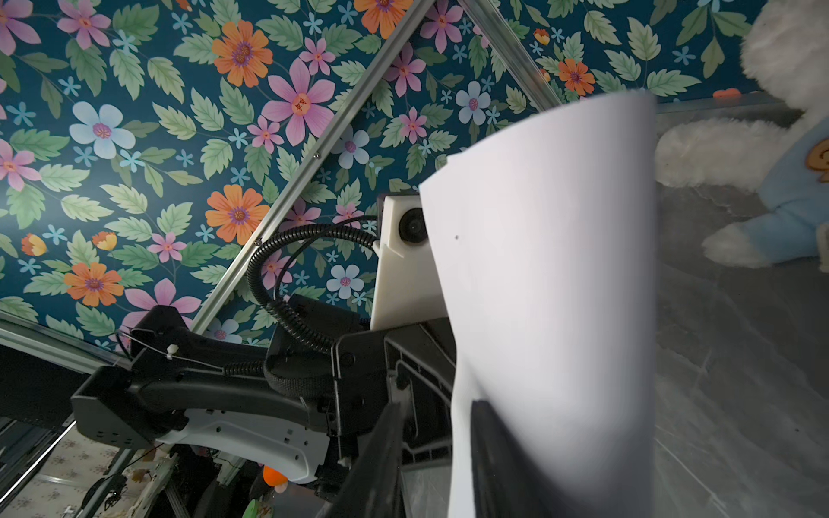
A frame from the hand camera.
How far is the teddy bear at pixel (767, 159) from the end effector fingertips? (in cm)
Approx. 39.1 cm
